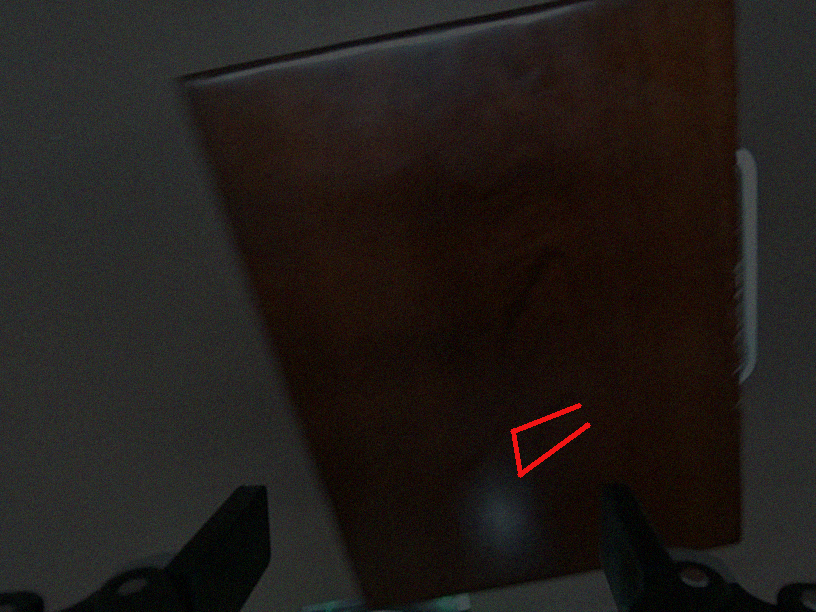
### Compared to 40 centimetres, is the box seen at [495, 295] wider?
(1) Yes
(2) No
(2)

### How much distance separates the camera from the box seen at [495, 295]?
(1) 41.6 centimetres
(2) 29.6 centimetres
(2)

